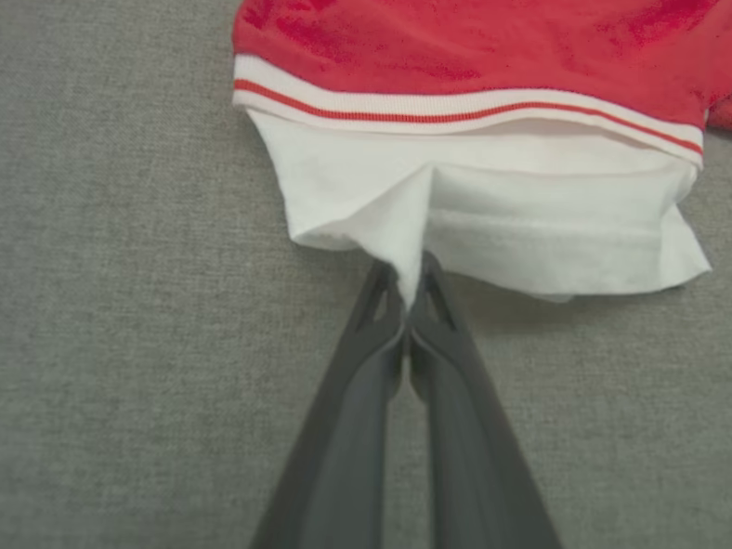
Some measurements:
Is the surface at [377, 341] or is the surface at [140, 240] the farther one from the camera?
The surface at [140, 240]

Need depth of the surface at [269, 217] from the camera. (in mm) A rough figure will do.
135 millimetres

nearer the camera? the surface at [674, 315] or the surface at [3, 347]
The surface at [3, 347]

